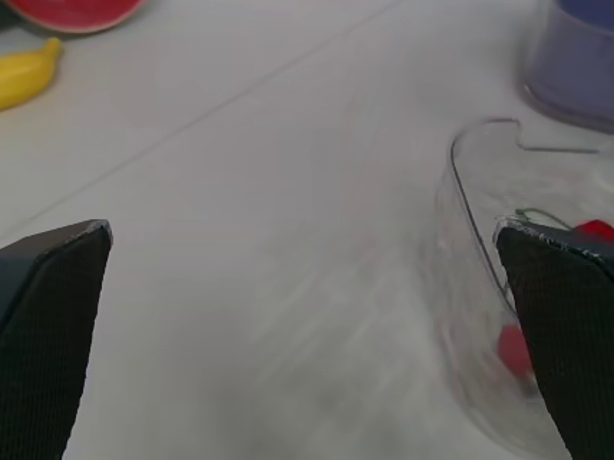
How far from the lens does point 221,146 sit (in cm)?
35.6

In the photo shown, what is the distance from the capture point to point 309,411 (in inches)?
9.38

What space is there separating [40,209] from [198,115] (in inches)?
4.98

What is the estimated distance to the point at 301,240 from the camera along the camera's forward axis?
1.002 feet

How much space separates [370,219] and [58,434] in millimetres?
257

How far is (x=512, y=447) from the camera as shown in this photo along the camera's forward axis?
0.240 meters

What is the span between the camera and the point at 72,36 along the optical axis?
434 mm

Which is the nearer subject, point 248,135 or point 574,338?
point 574,338

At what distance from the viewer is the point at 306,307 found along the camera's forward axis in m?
0.275

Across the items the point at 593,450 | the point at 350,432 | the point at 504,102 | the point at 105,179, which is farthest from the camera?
the point at 504,102

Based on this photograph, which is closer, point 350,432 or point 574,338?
point 574,338

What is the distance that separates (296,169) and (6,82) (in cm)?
20.2

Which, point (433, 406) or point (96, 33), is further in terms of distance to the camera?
point (96, 33)

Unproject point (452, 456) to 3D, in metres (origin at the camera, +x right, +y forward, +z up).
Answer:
(0.057, 0.235, -0.090)

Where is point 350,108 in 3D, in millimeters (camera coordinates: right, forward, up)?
(31, 403, 87)

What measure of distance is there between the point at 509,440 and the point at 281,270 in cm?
12.4

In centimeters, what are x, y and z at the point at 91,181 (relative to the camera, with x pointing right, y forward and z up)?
(-12.6, 31.9, 2.8)

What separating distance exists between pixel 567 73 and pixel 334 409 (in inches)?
11.87

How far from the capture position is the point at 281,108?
0.394m

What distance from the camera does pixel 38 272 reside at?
69 mm

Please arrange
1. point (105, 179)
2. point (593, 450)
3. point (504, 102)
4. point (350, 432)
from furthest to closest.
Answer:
point (504, 102) > point (105, 179) > point (350, 432) > point (593, 450)

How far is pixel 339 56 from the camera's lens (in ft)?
1.493

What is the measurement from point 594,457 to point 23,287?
0.251 feet
